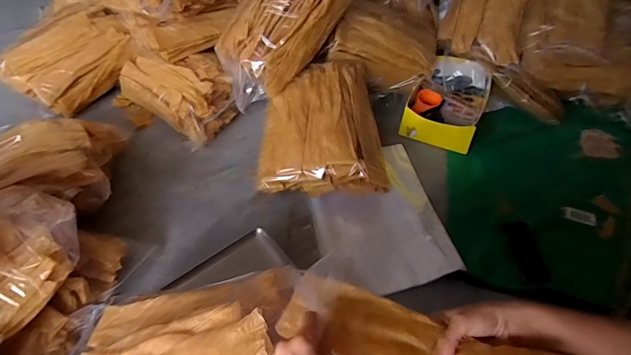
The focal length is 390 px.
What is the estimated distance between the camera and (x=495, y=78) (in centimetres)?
124.5

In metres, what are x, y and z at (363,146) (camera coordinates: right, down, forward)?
(0.127, -0.082, 1.029)

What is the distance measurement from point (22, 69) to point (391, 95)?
1.13 metres

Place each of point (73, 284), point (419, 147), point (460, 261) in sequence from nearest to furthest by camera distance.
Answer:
point (73, 284) < point (460, 261) < point (419, 147)

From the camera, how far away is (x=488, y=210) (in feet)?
3.44

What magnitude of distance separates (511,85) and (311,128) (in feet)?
2.23

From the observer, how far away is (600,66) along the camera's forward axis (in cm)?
114.7

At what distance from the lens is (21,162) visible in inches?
37.68

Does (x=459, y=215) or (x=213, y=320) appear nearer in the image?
(x=213, y=320)

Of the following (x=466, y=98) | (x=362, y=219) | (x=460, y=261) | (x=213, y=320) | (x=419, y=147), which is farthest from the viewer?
(x=466, y=98)

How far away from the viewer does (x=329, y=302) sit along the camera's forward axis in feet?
1.59

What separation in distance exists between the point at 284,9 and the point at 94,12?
0.72 metres

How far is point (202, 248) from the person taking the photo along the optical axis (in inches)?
37.29

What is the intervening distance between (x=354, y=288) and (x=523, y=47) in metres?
1.13

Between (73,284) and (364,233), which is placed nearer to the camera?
(73,284)

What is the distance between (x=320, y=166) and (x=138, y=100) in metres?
0.67

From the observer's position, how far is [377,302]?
0.48 meters

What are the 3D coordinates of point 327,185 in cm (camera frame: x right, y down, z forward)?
(2.9, 2.1, 98.6)

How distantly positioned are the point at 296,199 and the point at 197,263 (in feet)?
0.93

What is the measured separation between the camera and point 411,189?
3.574 feet

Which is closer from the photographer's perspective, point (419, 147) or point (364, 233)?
point (364, 233)

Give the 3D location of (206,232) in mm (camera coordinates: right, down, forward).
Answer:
(-266, 135, 958)

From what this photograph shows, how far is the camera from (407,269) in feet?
2.97
